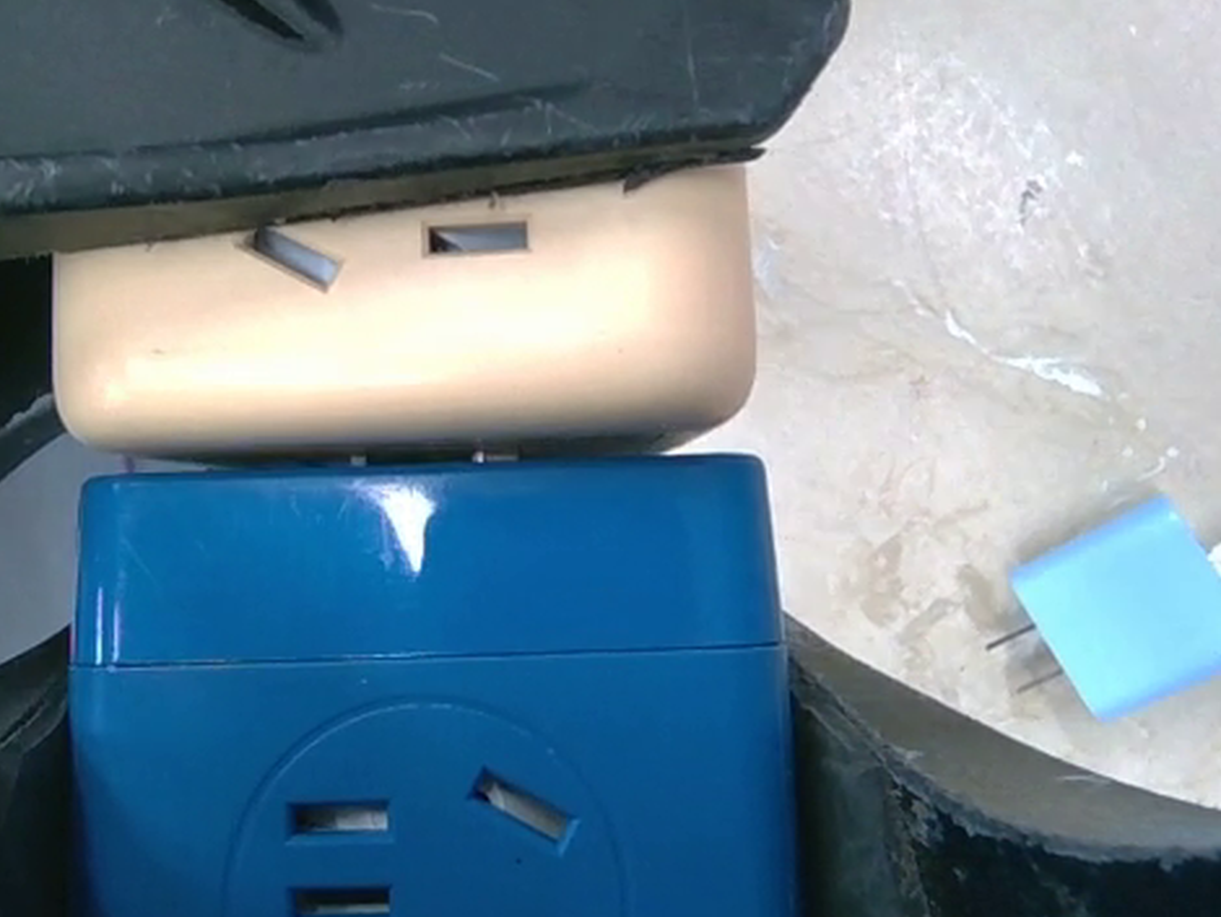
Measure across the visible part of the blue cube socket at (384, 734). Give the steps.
Actual size ≈ 5.7 cm
Endpoints: (74, 738), (788, 731)
Apparent size = √((788 - 74)² + (738 - 731)²) = 714 px
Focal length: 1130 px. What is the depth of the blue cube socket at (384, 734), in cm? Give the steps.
Depth = focal length × actual size / apparent size = 1130 × 5.7 / 714 = 9.0 cm
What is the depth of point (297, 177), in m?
0.08
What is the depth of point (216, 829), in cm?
8.9
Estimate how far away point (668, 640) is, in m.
0.09
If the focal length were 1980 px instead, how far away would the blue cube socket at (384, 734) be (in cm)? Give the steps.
Depth = focal length × actual size / apparent size = 1980 × 5.7 / 714 = 15.8 cm
